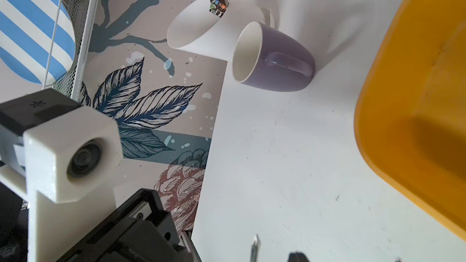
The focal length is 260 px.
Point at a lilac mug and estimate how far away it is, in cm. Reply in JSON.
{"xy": [273, 63], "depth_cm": 32.8}
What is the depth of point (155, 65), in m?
0.661
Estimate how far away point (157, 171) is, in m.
0.711
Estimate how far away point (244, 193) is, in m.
0.491
